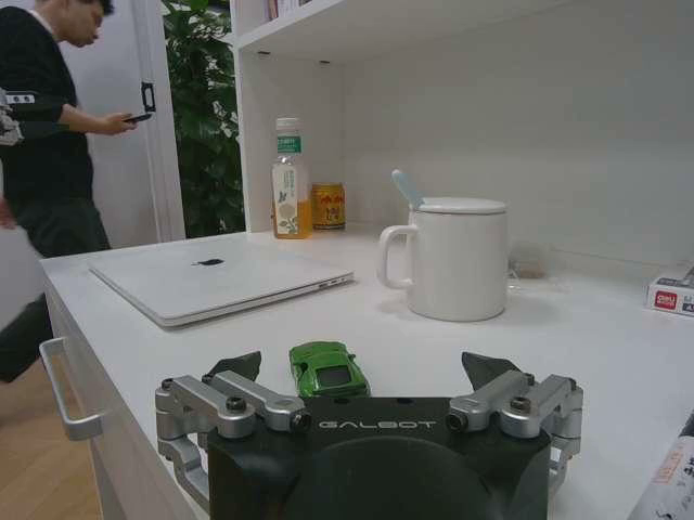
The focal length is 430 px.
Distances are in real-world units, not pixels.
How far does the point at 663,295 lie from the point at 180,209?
6.746 feet

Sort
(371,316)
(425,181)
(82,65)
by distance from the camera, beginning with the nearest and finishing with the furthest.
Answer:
(371,316) → (425,181) → (82,65)

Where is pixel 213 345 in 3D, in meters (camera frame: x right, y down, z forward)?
(-0.096, 0.062, 0.319)

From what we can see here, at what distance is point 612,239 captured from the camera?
0.554m

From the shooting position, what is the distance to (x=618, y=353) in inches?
11.47

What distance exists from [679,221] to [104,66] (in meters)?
2.092

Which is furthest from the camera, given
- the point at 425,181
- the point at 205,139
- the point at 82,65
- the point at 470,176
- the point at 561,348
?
the point at 205,139

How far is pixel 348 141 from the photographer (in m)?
0.917

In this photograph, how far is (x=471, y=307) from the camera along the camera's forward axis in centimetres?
34.8

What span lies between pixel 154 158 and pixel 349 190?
4.643 ft

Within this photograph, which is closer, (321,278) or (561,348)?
(561,348)

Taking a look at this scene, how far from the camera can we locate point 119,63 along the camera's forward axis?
6.044ft

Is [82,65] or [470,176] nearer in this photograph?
[470,176]

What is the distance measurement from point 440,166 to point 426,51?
0.642 feet

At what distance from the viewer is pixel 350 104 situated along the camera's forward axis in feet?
2.921

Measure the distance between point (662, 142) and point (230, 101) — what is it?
2364mm

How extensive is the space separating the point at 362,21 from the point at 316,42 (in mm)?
136

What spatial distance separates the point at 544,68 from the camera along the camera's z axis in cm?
58.1

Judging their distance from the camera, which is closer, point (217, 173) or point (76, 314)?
point (76, 314)

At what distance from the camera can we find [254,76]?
0.770 metres

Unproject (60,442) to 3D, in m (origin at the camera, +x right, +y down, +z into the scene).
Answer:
(-0.925, 0.596, 1.387)

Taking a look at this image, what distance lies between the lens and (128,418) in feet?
0.811

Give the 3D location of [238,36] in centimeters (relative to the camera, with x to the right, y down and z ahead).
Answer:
(-18.1, -39.6, 74.1)
